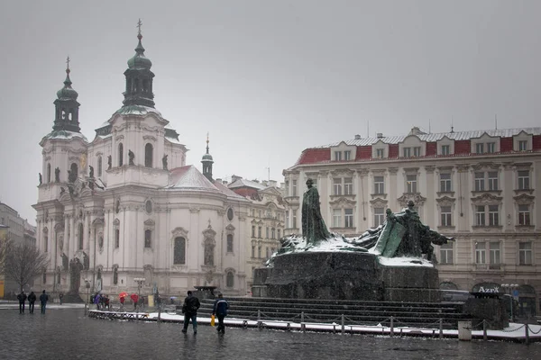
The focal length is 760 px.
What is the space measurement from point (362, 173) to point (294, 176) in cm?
588

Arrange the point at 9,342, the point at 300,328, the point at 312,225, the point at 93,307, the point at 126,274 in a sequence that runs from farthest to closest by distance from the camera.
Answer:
the point at 126,274 > the point at 93,307 > the point at 312,225 > the point at 300,328 > the point at 9,342

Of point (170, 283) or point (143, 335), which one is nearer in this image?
point (143, 335)

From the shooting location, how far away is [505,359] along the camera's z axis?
17.1 meters

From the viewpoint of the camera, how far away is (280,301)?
29.1 meters

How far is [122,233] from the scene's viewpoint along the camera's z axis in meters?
75.3

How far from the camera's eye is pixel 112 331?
2530 cm

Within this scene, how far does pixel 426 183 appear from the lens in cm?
5575

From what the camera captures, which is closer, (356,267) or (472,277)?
(356,267)

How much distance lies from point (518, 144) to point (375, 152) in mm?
10378

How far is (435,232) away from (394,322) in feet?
22.1

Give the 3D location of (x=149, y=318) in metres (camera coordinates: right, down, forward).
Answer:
(-5.12, 5.84, 32.25)

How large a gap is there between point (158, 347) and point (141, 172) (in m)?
58.3

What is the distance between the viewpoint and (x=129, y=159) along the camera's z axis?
76062mm

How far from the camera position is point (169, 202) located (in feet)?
255

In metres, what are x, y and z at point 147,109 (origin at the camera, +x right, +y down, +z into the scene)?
(-12.60, -7.25, 78.19)

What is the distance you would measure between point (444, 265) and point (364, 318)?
29213 millimetres

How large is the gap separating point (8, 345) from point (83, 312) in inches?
991

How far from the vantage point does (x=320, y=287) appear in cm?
2927

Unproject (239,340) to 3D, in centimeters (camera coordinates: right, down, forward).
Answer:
(-87, 449, 2131)

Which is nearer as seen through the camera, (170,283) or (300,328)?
(300,328)

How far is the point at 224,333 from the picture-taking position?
23.7m

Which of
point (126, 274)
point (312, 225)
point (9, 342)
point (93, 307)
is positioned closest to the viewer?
point (9, 342)
